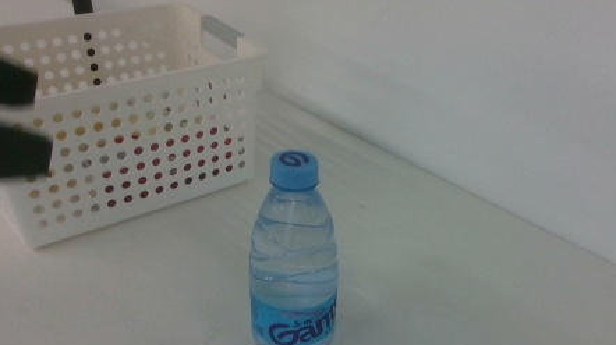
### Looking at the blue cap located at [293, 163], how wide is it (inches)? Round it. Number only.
1

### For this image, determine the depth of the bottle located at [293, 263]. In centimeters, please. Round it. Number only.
43

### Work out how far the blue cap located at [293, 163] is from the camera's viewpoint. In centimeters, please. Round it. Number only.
41

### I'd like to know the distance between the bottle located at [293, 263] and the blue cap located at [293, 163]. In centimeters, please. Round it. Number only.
7

